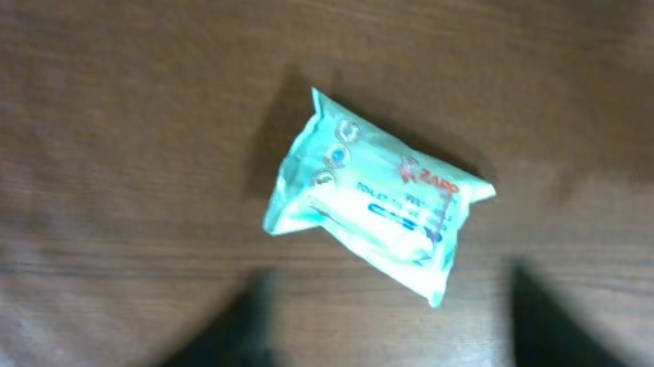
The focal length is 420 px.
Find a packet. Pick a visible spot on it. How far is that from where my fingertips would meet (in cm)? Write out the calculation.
Where the fingertips would meet: pixel (375, 287), depth: about 9.5 cm
Packet: pixel (366, 188), depth: about 22.3 cm
Forward = object depth - fingertip depth = 22.3 - 9.5 = 12.8 cm
Right of the fingertips: about -0.6 cm
Down from the fingertips: about -0.8 cm
Total distance = sqrt(forward^2 + right^2 + down^2) = sqrt(12.8^2 + (-0.6)^2 + (-0.8)^2) = 12.8 cm
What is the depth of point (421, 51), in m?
0.26
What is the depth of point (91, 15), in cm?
21.9
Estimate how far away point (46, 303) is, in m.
0.23
